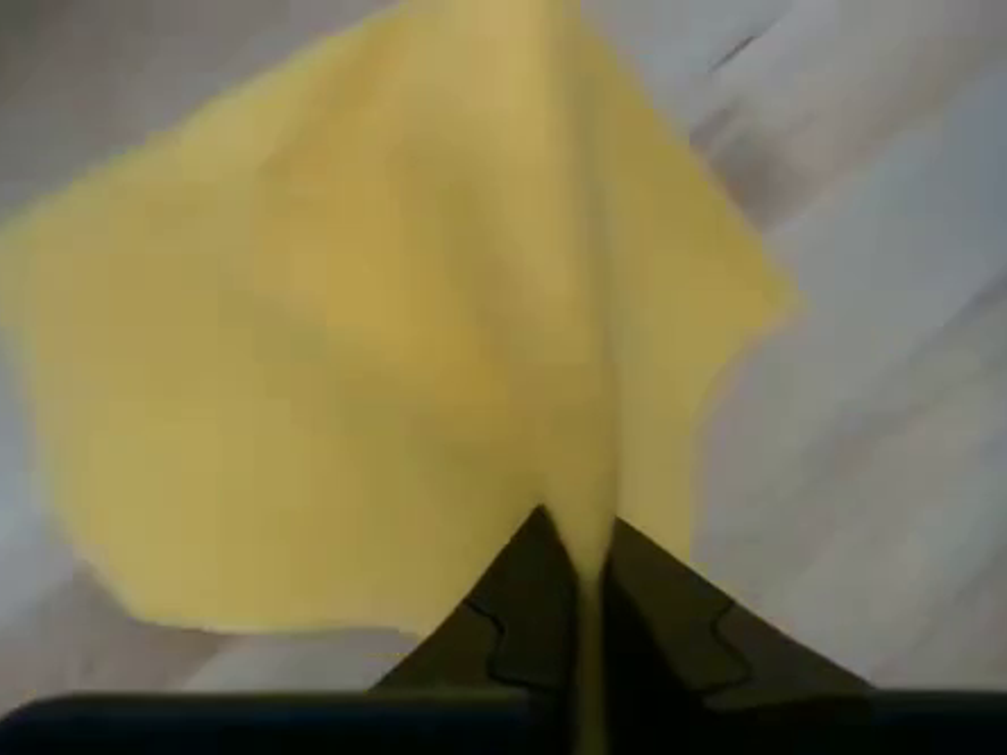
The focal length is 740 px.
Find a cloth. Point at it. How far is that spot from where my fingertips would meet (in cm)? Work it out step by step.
Where the fingertips would meet: at (580, 543), depth: about 11.0 cm
Cloth: at (379, 314), depth: about 15.4 cm
Ahead = object depth - fingertip depth = 15.4 - 11.0 = 4.4 cm
Right of the fingertips: about -3.8 cm
Down from the fingertips: about -4.0 cm
Total distance = sqrt(ahead^2 + right^2 + down^2) = sqrt(4.4^2 + (-3.8)^2 + (-4.0)^2) = 7.1 cm
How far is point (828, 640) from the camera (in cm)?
16.9
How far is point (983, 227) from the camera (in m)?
0.181
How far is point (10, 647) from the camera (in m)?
0.142
